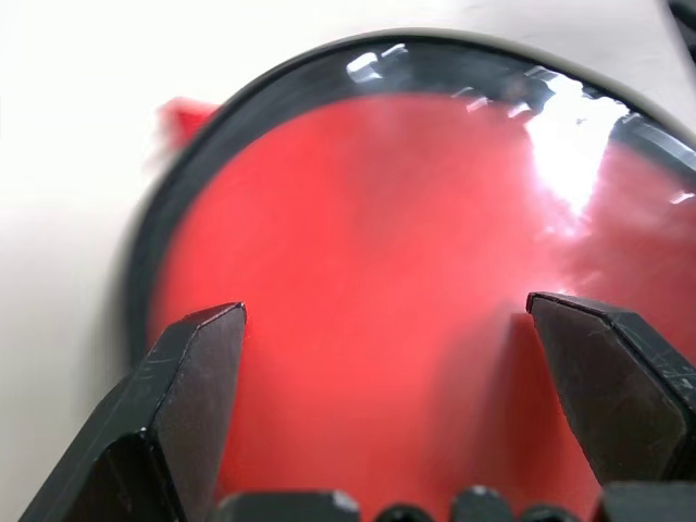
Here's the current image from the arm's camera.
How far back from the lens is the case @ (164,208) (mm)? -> 114
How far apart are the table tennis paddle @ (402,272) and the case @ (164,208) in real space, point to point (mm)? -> 66
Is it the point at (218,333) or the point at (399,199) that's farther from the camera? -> point at (399,199)
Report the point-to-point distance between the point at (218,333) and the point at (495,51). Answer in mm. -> 130
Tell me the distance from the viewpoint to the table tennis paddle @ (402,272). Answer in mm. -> 114
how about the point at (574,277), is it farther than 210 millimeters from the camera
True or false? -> False
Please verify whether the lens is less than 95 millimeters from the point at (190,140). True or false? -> False
